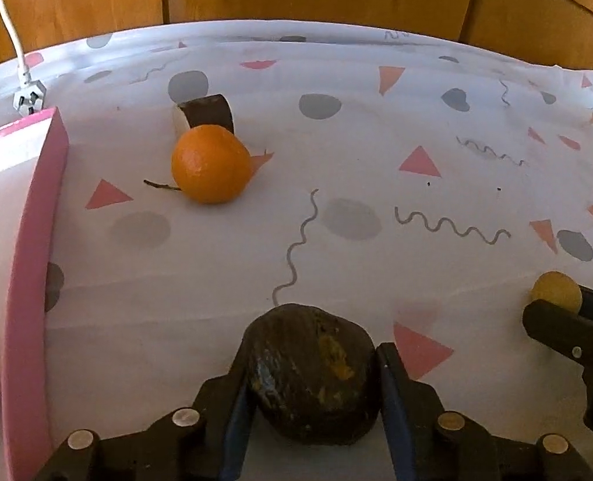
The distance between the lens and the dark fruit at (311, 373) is 9.3 cm.
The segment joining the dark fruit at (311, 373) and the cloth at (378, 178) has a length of 14.0 cm.
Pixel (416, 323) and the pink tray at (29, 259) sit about 15.9 cm from each other.
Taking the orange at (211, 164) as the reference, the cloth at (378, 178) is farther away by 4.7 cm.
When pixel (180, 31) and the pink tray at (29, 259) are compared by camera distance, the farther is pixel (180, 31).
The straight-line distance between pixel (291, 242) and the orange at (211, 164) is 5.1 cm.
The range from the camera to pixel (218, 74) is 24.6 cm.
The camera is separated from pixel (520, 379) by 11.9 cm.
